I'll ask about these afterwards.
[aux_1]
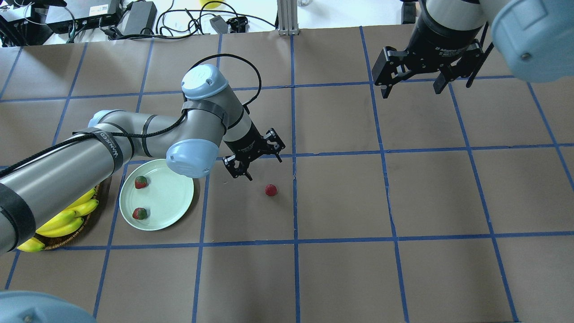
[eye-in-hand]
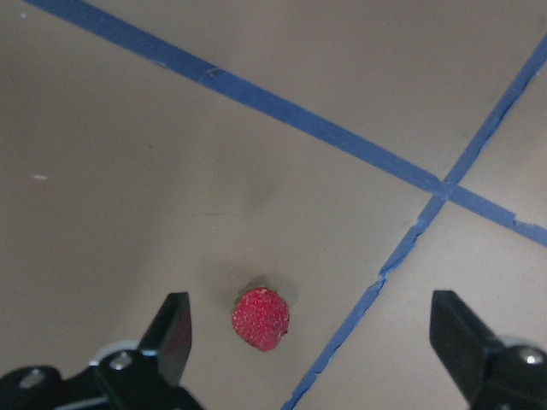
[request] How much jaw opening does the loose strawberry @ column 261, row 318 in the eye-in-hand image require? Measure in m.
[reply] 0.032 m
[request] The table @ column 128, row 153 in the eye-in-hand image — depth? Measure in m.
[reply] 0.181 m
